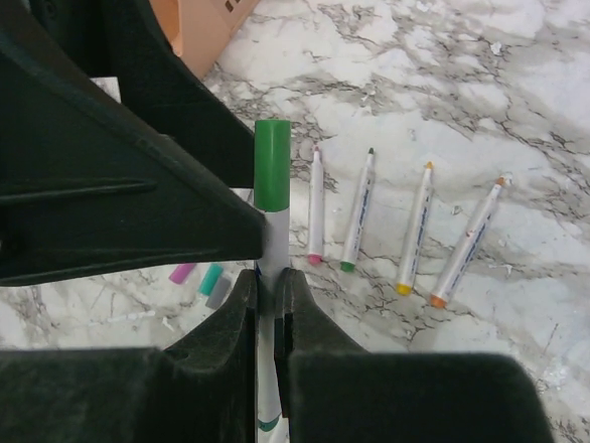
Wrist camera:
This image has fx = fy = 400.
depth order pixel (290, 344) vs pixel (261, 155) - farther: Pixel (261, 155).
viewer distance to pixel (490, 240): 30 cm.
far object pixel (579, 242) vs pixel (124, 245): Pixel (579, 242).
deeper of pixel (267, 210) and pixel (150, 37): Pixel (150, 37).
